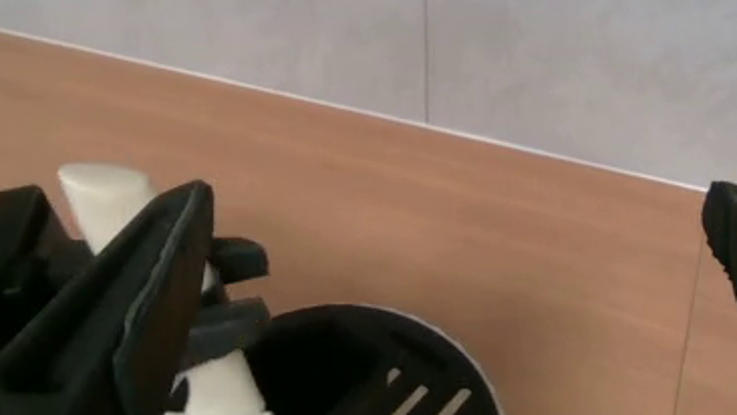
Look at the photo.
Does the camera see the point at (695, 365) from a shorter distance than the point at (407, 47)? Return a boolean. true
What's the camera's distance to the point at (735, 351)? 524 mm
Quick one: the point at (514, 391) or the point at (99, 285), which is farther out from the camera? the point at (514, 391)
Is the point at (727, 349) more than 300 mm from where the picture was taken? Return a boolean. true
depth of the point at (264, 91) 863 mm
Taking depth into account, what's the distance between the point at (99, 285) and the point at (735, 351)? 561 mm
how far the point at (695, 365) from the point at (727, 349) 35 mm
